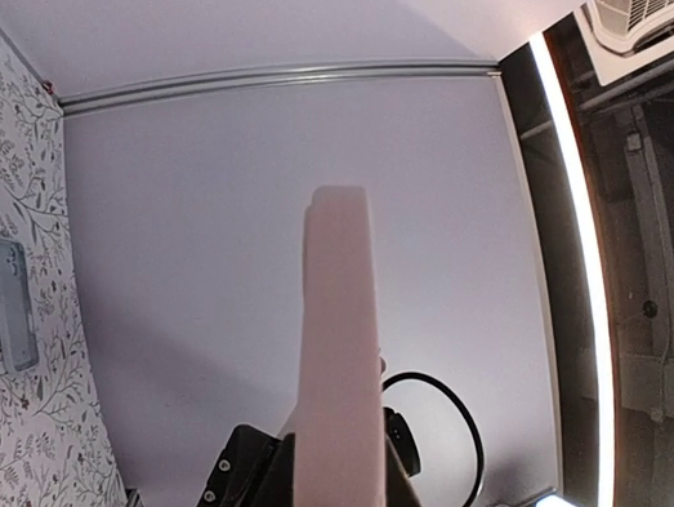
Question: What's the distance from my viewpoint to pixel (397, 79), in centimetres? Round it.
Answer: 87 centimetres

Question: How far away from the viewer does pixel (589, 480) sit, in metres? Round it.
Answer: 2.48 metres

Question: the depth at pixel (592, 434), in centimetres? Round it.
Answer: 249 centimetres

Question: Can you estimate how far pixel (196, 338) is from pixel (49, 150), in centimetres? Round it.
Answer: 40 centimetres

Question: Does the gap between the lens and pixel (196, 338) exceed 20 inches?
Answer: yes

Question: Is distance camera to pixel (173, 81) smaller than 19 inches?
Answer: no

